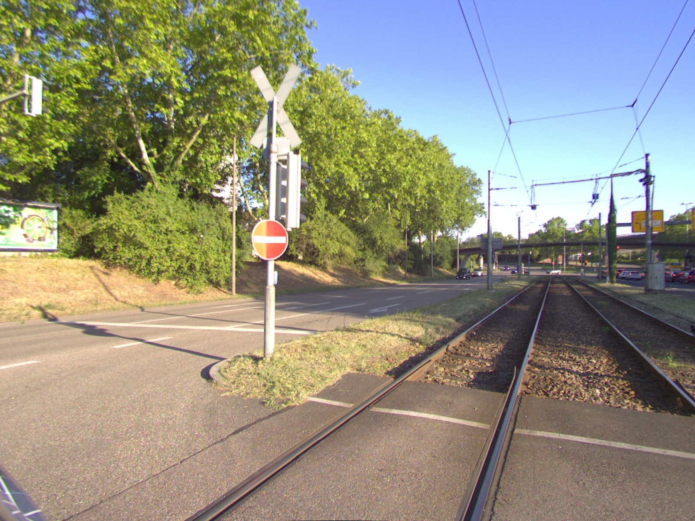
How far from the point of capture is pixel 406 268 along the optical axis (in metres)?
57.0

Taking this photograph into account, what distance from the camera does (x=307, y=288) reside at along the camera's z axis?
3348cm

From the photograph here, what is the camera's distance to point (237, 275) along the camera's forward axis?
31515 mm

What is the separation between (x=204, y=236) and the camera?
83.5 ft

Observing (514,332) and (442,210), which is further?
(442,210)

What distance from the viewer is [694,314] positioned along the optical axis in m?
14.1

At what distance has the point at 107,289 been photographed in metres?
21.4

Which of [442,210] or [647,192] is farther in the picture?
[442,210]

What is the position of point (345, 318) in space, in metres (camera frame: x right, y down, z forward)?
(-0.08, 1.85, 14.16)

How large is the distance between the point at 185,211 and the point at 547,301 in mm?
21735

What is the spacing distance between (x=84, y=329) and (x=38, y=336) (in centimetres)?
126

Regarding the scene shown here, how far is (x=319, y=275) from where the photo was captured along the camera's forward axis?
4143cm

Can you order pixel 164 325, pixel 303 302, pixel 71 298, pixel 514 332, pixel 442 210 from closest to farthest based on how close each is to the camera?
pixel 514 332
pixel 164 325
pixel 71 298
pixel 303 302
pixel 442 210

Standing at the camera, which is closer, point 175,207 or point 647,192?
point 175,207

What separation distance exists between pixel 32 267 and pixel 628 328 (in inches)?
964

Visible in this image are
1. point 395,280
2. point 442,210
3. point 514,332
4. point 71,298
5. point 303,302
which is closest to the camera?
point 514,332

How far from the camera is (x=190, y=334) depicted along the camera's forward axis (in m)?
10.9

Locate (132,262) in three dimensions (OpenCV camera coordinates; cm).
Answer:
(-1243, 13, 2485)

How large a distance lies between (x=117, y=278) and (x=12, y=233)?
7.05m

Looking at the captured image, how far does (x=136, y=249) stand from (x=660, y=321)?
23.3 meters

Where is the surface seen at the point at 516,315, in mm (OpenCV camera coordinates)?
(6003, 1914, 15498)

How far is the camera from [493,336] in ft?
35.3

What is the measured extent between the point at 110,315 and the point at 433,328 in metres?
12.6
